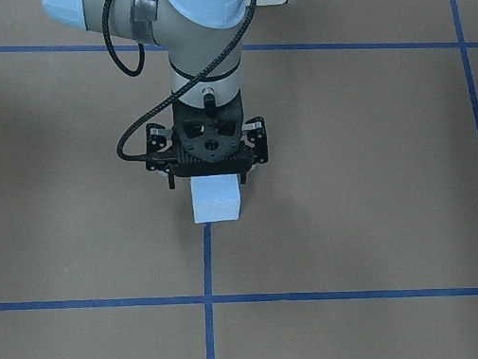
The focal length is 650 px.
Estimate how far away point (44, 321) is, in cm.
81.4
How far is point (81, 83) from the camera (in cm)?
96.0
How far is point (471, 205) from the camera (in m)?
0.911
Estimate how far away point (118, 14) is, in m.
0.616
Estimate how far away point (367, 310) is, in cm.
84.0
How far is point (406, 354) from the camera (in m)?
0.816
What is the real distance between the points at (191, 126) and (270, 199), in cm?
21.8
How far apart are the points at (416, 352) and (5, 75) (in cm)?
69.7
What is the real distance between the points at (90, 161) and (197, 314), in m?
0.268
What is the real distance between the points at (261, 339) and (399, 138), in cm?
36.1
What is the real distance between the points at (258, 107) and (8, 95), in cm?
36.3
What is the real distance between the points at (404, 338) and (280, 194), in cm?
25.1
